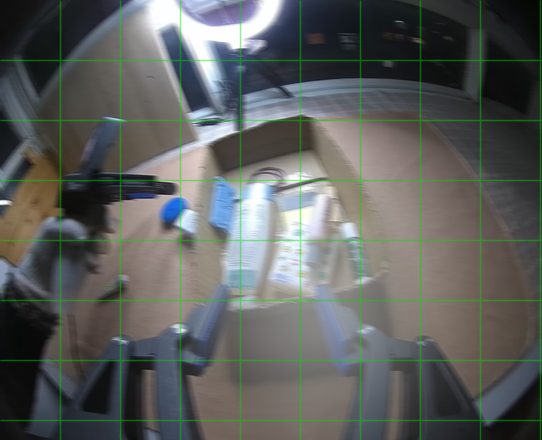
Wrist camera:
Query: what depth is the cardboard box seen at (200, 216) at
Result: 0.222 m, roughly.
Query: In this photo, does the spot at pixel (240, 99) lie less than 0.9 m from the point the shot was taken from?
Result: Yes.
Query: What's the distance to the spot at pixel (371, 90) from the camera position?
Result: Around 0.430 m.
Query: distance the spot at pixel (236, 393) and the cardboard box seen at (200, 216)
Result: It's about 0.196 m.
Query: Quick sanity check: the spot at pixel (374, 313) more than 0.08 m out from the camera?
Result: Yes.
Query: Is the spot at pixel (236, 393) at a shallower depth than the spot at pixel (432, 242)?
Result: Yes.
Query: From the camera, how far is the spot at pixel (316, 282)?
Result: It's 0.179 m away.
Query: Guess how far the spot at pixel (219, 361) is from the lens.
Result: Close to 0.191 m.
